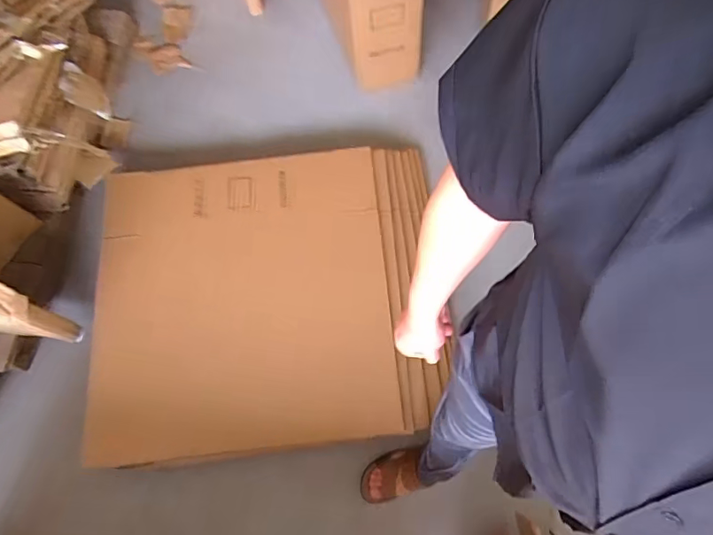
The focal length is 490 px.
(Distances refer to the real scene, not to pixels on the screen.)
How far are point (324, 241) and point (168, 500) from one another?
2.599 ft

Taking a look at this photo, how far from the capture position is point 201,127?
177.6 centimetres

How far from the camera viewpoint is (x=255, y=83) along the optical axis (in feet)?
5.592

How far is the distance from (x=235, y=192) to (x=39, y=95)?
0.533 meters

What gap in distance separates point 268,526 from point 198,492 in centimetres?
19.8

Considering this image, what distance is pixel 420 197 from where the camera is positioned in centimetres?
148.0

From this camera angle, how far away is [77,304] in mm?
1534

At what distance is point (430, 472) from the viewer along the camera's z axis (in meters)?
1.183

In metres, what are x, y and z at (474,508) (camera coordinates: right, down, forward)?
(0.276, 0.561, 1.130)

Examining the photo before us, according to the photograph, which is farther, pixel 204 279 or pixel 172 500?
pixel 204 279

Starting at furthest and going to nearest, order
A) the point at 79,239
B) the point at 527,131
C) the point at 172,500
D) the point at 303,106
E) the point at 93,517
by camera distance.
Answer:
the point at 303,106
the point at 79,239
the point at 93,517
the point at 172,500
the point at 527,131

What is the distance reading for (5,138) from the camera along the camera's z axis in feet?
4.097

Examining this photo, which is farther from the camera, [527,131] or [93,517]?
[93,517]

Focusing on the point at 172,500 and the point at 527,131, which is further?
the point at 172,500

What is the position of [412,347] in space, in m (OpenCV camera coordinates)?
(0.083, 0.116, 0.713)

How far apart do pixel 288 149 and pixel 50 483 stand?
4.112ft

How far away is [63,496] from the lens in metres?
1.427

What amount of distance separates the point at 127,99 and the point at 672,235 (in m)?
1.782

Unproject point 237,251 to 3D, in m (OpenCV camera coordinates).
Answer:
(-0.352, -0.050, 1.507)

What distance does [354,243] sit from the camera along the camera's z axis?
4.803 feet

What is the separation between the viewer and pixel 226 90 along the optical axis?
1731 mm

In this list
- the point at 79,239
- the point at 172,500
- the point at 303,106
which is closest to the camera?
the point at 172,500

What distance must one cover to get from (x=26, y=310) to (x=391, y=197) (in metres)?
0.954
